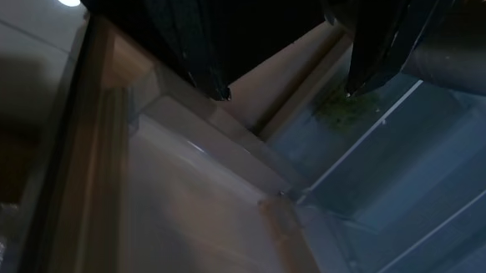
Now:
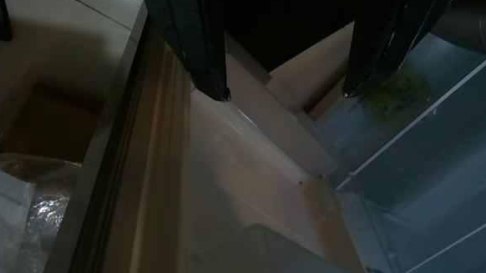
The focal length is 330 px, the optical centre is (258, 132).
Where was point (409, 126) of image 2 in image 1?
[362, 138]
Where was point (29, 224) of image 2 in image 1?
out of view
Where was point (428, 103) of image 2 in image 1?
[378, 114]
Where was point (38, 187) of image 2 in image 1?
out of view
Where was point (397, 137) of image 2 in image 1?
[351, 149]
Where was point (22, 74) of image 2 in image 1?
out of view
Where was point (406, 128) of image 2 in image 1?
[359, 139]
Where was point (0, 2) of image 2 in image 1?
out of view
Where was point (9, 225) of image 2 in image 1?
out of view
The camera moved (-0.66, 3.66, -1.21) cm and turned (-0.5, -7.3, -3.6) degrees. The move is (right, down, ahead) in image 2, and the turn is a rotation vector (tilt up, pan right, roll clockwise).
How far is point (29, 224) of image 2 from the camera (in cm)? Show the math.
In image 1: out of view, so can't triangulate
Depth by eye ≈ 52.2 cm
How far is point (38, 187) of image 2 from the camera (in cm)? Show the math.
In image 1: out of view, so can't triangulate
Depth by eye ≈ 54.9 cm
